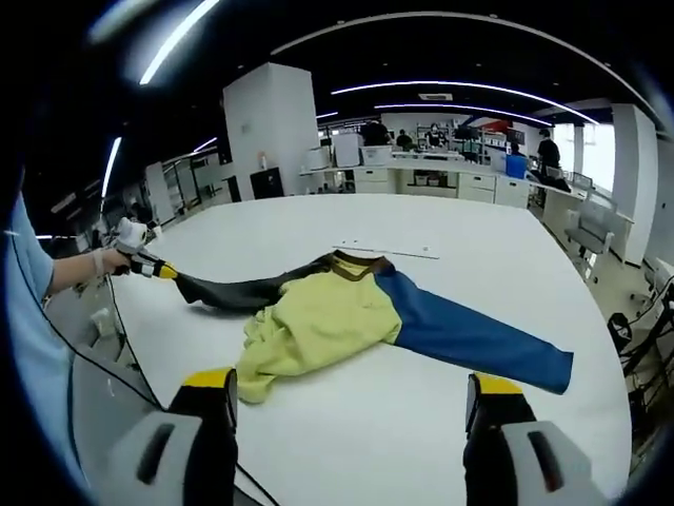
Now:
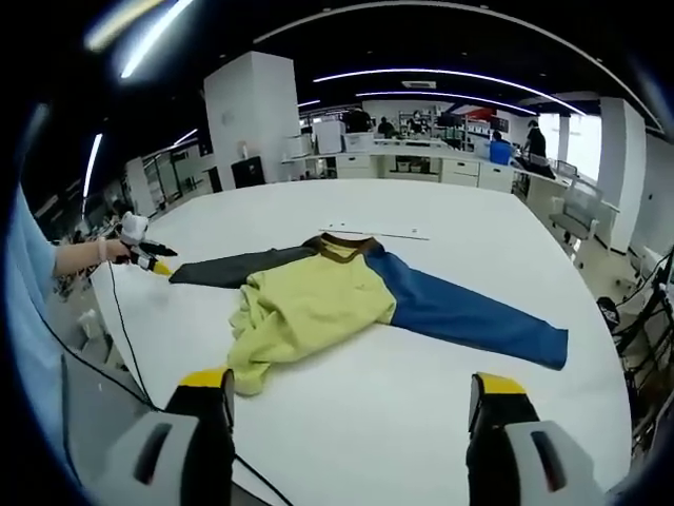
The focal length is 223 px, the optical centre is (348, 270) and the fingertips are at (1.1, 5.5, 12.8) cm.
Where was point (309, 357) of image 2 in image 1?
[313, 372]
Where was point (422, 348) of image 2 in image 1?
[425, 369]
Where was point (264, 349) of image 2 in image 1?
[271, 362]
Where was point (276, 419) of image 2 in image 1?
[277, 427]
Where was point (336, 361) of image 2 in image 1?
[340, 377]
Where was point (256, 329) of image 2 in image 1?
[265, 342]
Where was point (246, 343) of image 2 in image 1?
[254, 354]
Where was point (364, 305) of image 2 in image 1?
[370, 324]
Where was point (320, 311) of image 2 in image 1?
[327, 328]
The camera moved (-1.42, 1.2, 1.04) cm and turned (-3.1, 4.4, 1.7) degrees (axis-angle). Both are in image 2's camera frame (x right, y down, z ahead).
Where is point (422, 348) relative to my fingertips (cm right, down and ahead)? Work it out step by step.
In image 1: (425, 369)
Lens distortion: too large to triangulate
Estimated depth ≈ 27.8 cm
Right of the camera ≈ 10.1 cm
Down from the camera ≈ 10.5 cm
Offset = (right, down, depth) − fingertips = (10.1, 10.5, 27.8) − (1.1, 5.5, 12.8) = (9.0, 5.0, 15.0) cm
Between the fingers? no
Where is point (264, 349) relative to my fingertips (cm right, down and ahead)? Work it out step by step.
In image 1: (271, 362)
Lens distortion: small
With the camera's turn undone = (271, 362) rotated by (3.1, -4.4, -1.7) degrees = (256, 353)
Shift in x = 256 − 264 = -8 px, too small to triangulate
Estimated depth ≈ 25.8 cm
Right of the camera ≈ -10.7 cm
Down from the camera ≈ 10.1 cm
Offset = (right, down, depth) − fingertips = (-10.7, 10.1, 25.8) − (1.1, 5.5, 12.8) = (-11.8, 4.6, 13.0) cm
Between the fingers? no
